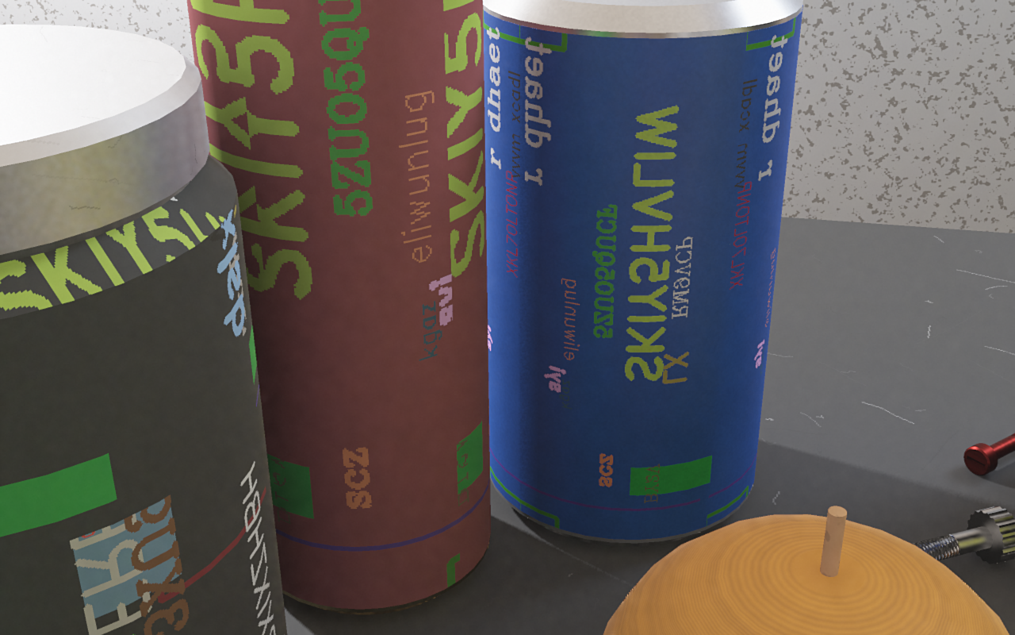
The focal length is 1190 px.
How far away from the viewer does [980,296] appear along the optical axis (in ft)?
1.279

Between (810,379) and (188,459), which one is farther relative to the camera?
(810,379)

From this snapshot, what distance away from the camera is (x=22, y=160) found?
0.145 m

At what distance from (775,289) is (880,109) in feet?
0.818

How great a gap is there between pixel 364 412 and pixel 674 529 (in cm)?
8.2

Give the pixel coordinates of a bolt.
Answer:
(979, 538)

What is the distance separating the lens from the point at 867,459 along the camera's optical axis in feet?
0.996

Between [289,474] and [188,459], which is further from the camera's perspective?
[289,474]

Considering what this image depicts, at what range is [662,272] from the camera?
0.779ft

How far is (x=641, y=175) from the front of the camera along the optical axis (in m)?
0.228

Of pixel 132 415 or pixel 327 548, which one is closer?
pixel 132 415

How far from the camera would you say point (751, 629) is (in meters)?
0.159

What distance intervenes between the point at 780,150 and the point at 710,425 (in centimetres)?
6.0

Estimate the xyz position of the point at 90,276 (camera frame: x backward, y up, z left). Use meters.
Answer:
(-0.154, 0.005, 0.054)

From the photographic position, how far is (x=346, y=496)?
23.3 cm

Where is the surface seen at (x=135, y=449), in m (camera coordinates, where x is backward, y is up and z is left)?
(-0.166, -0.018, 0.052)

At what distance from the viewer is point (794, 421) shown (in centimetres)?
32.1

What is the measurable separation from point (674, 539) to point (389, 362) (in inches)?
3.43
